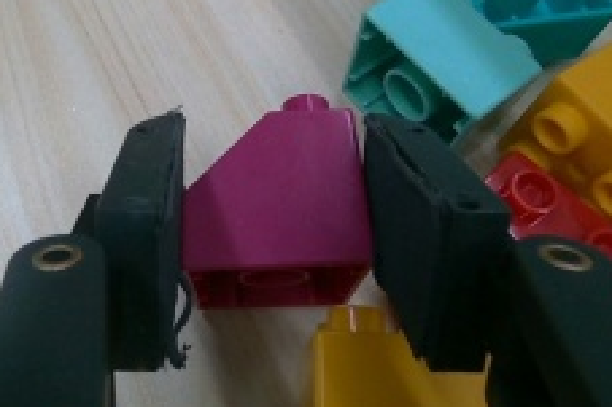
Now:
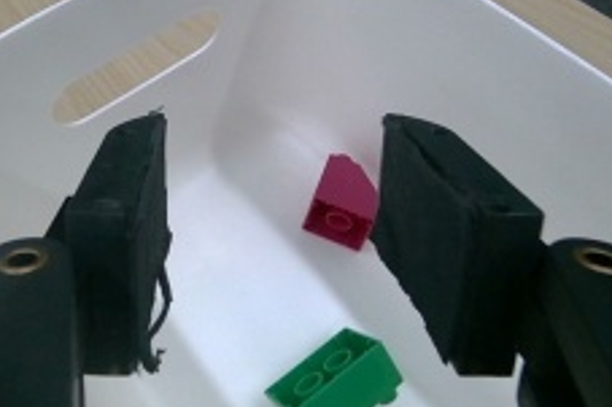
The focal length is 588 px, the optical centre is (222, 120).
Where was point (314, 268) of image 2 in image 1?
out of view
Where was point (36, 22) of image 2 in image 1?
out of view
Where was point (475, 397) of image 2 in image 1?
out of view
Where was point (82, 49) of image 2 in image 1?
out of view
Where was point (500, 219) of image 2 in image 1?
on the gripper
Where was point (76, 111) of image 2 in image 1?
out of view
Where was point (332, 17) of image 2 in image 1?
out of view
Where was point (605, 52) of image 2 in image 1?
out of view
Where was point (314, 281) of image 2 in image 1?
out of view
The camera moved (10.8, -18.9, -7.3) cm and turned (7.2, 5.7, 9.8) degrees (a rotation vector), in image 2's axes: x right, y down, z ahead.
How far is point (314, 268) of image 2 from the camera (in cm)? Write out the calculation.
Match in image 1: out of view, so can't triangulate
Depth by eye ≈ 29.5 cm
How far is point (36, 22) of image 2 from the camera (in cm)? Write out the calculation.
Match in image 1: out of view, so can't triangulate
Depth by eye ≈ 20.3 cm
